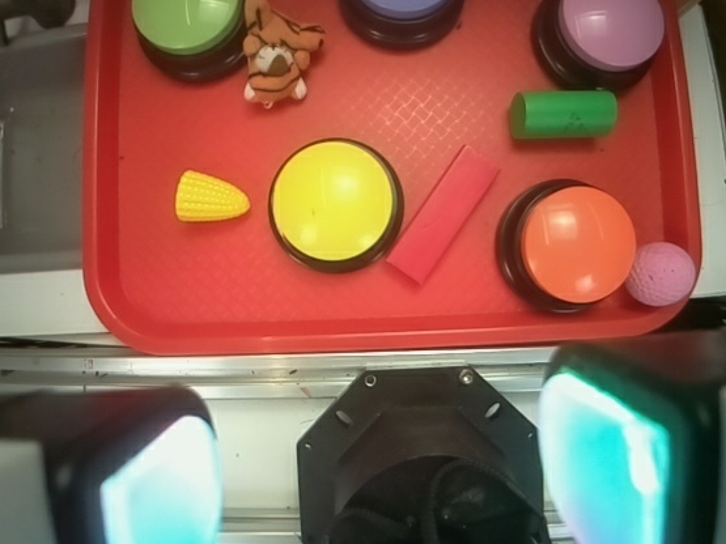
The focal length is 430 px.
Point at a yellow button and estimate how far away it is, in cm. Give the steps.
Pixel: (335, 200)
Endpoints: (335, 139), (335, 272)
Span in pixels = 272 − 139 = 133 px
Real span ≈ 8.1 cm
Depth = focal length × real span ÷ span in pixels = 430 × 8.1 ÷ 133 = 26.2 cm
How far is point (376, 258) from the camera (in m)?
0.279
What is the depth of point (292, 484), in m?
0.283
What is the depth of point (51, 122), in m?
0.314
